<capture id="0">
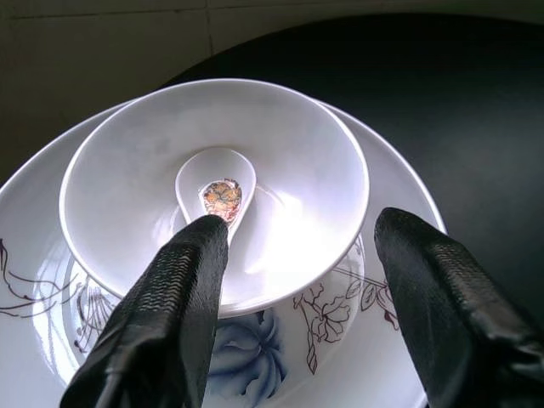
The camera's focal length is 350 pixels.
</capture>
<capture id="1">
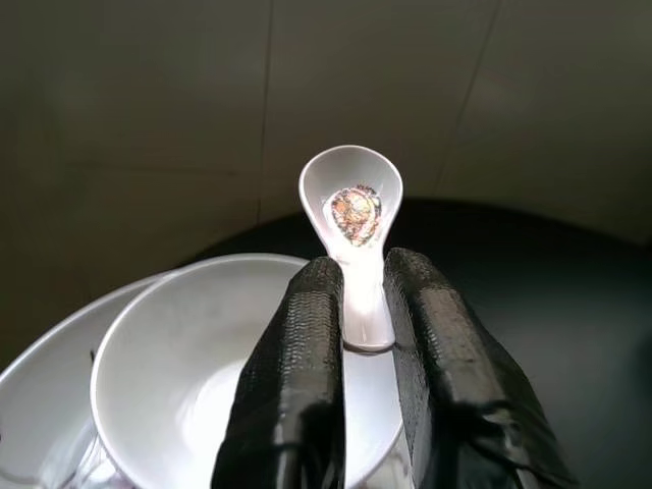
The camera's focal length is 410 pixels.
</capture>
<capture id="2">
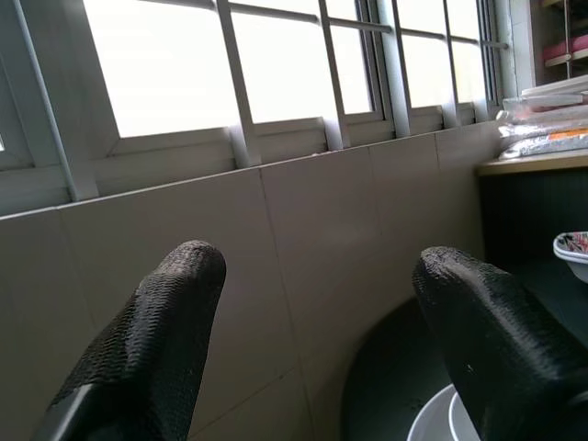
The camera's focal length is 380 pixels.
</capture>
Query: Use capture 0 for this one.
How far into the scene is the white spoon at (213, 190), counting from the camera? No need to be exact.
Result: 0.17 meters
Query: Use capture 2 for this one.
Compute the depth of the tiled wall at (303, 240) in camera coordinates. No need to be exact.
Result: 0.45 meters
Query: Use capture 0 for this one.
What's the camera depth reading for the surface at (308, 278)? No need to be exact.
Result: 0.11 meters
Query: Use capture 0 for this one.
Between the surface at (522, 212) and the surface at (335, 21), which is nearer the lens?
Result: The surface at (522, 212)
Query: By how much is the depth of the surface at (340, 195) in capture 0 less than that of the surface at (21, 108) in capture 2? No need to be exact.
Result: 0.19 meters
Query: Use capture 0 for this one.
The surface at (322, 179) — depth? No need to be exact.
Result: 0.16 meters
